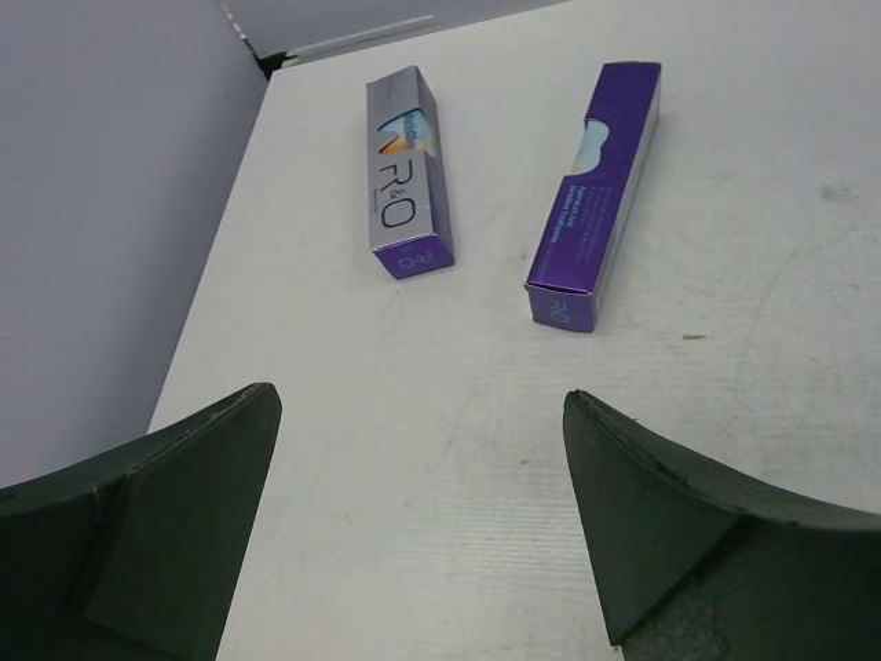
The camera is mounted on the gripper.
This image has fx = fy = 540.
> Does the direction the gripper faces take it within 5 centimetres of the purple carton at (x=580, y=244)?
nope
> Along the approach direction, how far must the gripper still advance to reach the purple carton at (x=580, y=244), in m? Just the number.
0.159
